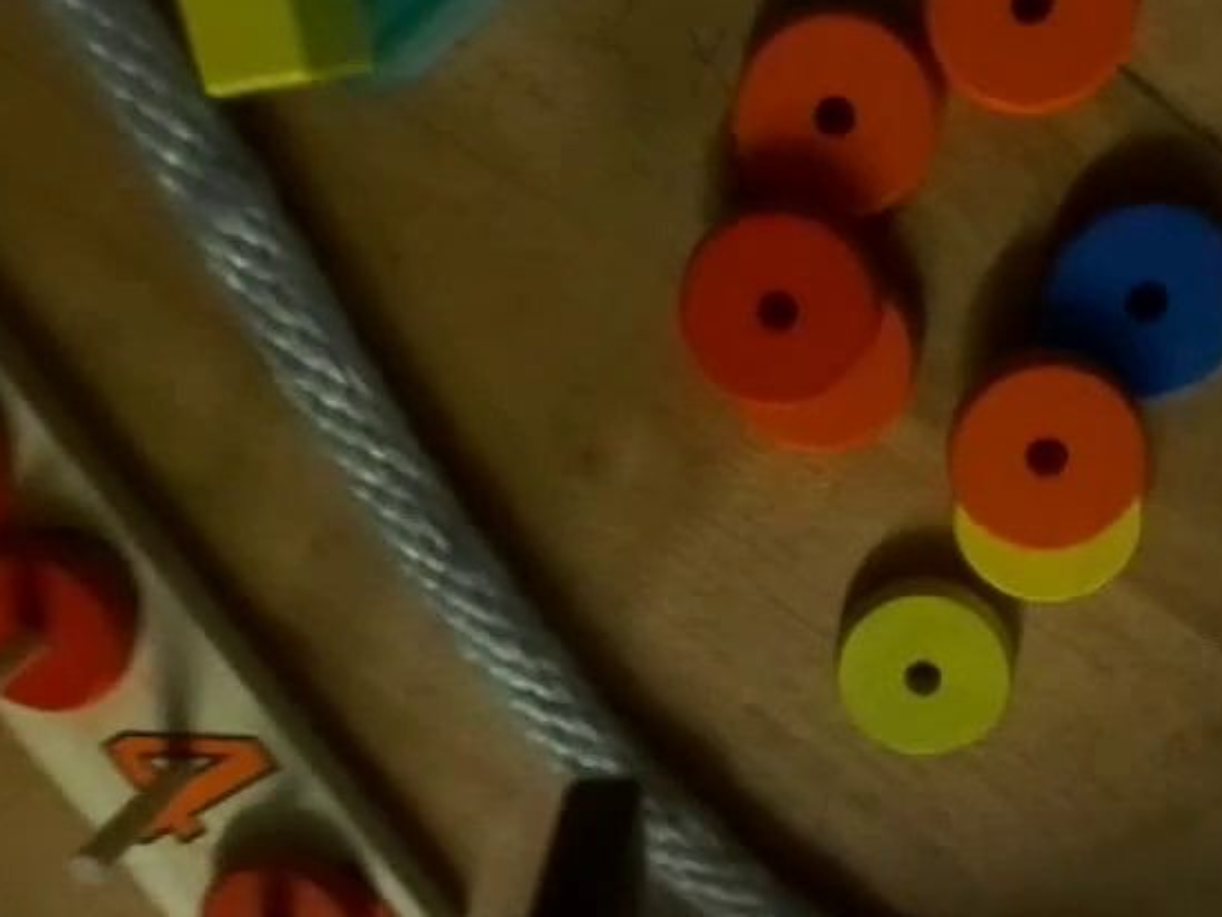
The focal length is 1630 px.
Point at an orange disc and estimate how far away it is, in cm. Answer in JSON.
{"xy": [1047, 432], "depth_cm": 30.0}
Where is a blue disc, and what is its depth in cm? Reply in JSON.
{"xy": [1145, 294], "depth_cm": 30.4}
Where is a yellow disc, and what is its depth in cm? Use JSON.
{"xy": [927, 644], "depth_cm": 32.9}
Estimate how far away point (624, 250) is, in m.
0.31
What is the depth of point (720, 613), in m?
0.34
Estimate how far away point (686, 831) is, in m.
0.35
